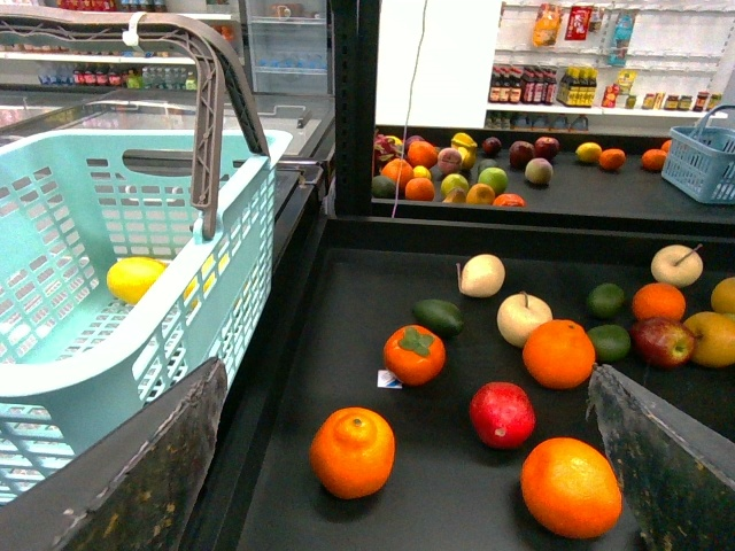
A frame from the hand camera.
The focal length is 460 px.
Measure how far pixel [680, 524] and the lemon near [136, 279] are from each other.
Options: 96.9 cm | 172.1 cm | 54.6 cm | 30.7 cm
54.6 cm

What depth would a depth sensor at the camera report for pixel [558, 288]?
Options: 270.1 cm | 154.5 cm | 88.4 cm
88.4 cm

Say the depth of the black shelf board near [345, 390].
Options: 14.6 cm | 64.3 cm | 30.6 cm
64.3 cm

